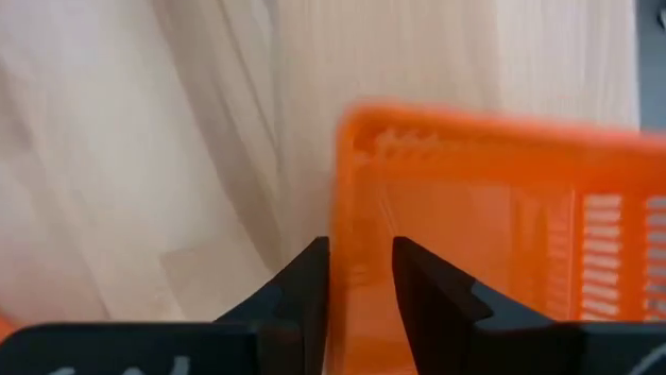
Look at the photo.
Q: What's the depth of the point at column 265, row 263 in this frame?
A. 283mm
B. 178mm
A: A.
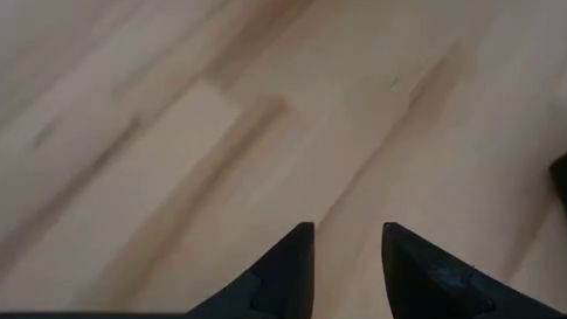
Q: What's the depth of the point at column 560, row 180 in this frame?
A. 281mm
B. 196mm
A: A.
